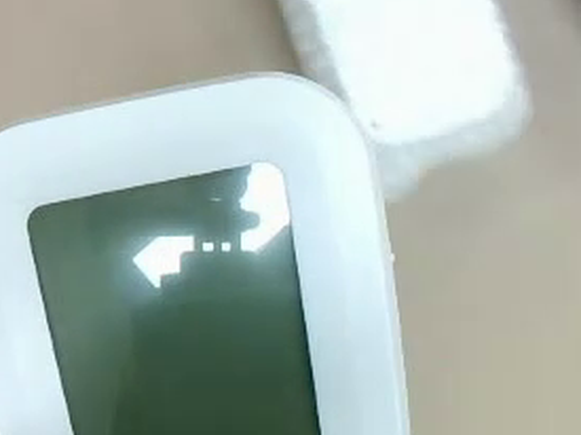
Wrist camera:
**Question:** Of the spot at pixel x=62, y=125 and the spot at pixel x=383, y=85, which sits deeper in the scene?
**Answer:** spot at pixel x=383, y=85

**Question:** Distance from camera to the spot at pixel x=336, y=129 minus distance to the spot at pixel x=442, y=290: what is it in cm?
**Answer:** -25.3

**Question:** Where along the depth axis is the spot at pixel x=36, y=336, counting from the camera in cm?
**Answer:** 11.0

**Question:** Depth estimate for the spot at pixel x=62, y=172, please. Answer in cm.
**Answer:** 10.7

